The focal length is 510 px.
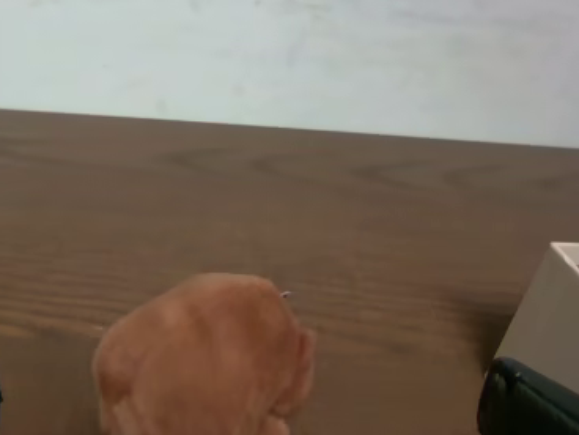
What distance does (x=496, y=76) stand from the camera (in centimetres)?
59.4

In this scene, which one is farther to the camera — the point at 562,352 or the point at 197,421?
the point at 562,352

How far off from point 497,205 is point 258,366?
14.60 inches

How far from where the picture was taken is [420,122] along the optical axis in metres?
0.616

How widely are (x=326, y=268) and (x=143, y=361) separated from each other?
0.681ft

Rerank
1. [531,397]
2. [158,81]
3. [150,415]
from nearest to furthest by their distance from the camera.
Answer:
[531,397] < [150,415] < [158,81]

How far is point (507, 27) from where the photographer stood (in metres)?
0.565

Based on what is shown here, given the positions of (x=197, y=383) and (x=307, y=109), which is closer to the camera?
(x=197, y=383)

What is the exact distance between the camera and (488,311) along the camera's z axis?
385mm

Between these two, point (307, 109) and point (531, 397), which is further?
point (307, 109)

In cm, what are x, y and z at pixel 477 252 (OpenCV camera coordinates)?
(15.5, 2.9, 44.7)

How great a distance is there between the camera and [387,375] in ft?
1.052

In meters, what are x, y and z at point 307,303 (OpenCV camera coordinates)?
(0.011, 0.060, 0.363)

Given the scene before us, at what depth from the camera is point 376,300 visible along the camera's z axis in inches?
14.87

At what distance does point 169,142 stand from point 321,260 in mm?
235

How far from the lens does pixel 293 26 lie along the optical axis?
0.538 meters

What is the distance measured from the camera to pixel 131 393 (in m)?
0.211

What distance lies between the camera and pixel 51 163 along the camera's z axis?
476mm

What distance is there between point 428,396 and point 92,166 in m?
0.356

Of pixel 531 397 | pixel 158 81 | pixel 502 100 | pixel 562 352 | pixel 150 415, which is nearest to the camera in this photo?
pixel 531 397

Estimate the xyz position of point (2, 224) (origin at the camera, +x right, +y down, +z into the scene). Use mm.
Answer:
(-231, 6, 386)

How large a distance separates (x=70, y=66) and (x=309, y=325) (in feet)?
1.324

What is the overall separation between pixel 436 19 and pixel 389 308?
336mm
